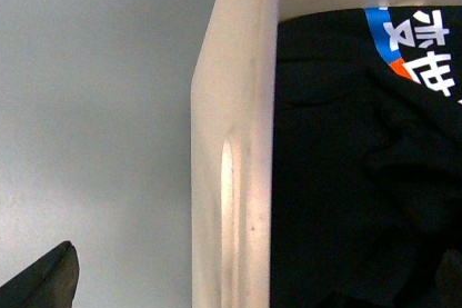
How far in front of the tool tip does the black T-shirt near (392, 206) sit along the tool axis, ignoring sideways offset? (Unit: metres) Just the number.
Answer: 0.160
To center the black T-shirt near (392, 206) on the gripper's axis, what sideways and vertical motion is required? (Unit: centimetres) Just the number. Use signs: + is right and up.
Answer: [+10.6, -9.1]
